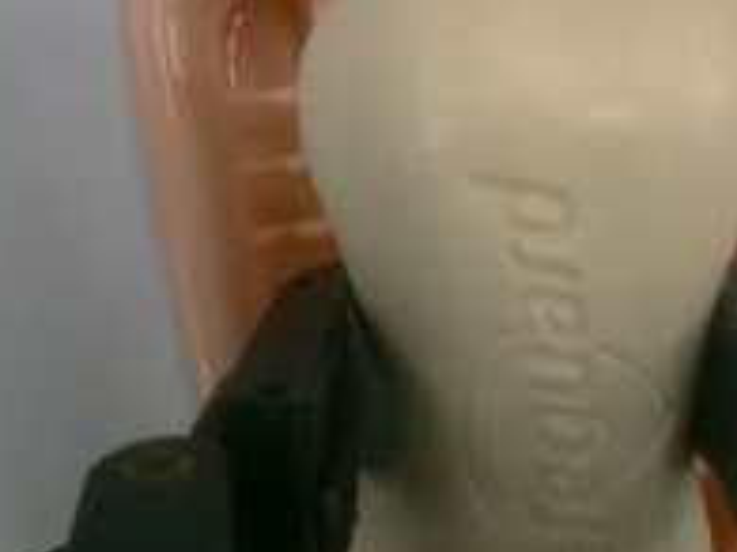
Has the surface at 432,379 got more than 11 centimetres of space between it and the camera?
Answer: No.
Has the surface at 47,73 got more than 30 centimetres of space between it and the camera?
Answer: No.
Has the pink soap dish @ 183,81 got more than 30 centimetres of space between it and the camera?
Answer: No.
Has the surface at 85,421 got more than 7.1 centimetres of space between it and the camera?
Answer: Yes.
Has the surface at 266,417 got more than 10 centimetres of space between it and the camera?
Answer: No.
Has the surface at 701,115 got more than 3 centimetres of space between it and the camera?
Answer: Yes.
